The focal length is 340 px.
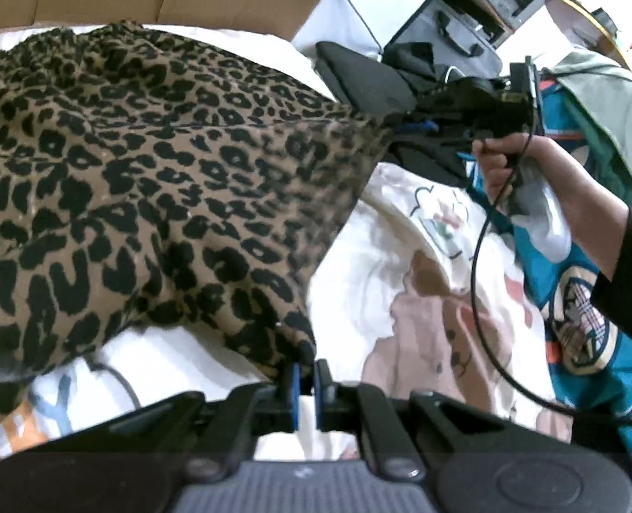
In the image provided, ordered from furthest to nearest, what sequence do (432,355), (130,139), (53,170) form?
1. (432,355)
2. (130,139)
3. (53,170)

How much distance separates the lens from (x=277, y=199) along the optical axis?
24.1 centimetres

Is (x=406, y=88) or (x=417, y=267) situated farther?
(x=406, y=88)

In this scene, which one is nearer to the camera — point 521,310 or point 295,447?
point 295,447

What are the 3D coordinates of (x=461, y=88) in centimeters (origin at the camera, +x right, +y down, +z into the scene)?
(14.8, -17.5, 28.6)

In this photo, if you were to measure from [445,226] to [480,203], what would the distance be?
0.16m

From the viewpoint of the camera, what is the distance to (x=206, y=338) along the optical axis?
175 mm

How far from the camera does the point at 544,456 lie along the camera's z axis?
48mm

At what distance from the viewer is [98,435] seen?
0.06 m

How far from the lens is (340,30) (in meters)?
0.46

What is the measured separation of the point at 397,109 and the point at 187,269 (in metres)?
0.41

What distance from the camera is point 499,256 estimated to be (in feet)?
1.41

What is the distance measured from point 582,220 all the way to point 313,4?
0.45 meters

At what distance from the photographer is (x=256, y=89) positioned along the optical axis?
306mm

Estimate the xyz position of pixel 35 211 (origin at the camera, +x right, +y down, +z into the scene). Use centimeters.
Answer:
(-15.5, -3.0, 13.5)

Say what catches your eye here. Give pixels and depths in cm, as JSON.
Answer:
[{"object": "dark bag", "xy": [438, 47], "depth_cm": 62.2}, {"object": "white printed bedsheet", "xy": [375, 260], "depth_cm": 28.5}, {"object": "teal jersey", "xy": [579, 315], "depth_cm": 36.8}, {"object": "leopard-print garment", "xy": [124, 174], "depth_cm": 17.2}]

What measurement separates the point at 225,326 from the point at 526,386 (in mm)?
364

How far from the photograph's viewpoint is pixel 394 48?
532 mm
